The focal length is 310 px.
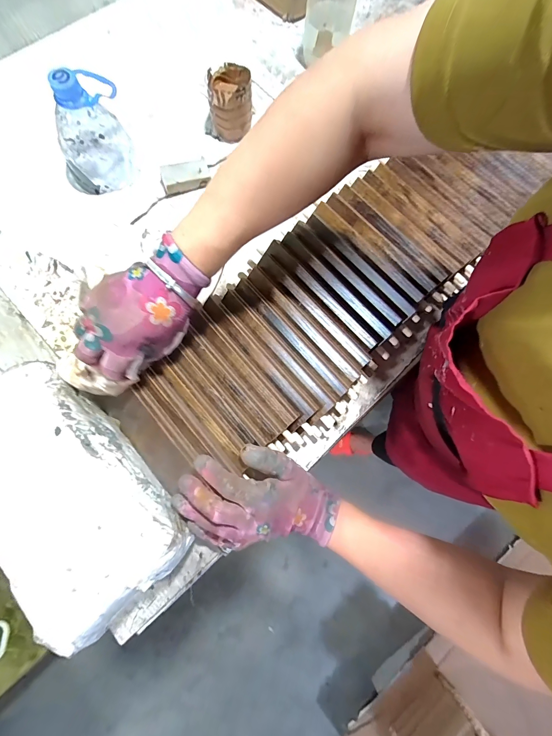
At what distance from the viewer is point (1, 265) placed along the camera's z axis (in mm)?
433

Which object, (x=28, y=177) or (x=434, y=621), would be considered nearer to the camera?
(x=434, y=621)

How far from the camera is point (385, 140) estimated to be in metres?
0.236

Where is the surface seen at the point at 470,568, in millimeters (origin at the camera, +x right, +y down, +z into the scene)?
(187, 193, 298)

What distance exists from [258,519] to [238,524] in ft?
0.067

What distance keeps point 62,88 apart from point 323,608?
1.513 metres

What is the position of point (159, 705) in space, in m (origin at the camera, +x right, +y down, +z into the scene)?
(-0.383, 1.113, 1.022)

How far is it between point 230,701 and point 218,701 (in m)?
0.042

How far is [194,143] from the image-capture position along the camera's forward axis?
49.7 centimetres

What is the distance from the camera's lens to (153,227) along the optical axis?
45.4 centimetres

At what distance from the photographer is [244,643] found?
108.1cm

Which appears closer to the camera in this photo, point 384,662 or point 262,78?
point 262,78

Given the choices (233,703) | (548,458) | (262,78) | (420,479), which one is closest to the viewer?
(548,458)

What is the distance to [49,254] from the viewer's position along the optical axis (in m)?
0.438

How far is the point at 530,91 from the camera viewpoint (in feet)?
0.530

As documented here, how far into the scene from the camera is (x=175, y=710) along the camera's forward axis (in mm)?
1024

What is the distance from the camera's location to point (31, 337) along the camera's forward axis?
40.9cm

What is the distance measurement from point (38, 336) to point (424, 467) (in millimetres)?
643

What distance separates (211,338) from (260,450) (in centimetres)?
14.1

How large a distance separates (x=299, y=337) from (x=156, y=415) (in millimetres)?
182

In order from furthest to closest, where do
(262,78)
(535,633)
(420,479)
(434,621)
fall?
(420,479), (262,78), (434,621), (535,633)

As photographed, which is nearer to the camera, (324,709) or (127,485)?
(127,485)

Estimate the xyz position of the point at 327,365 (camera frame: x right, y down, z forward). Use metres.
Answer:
(0.059, -0.003, 0.358)
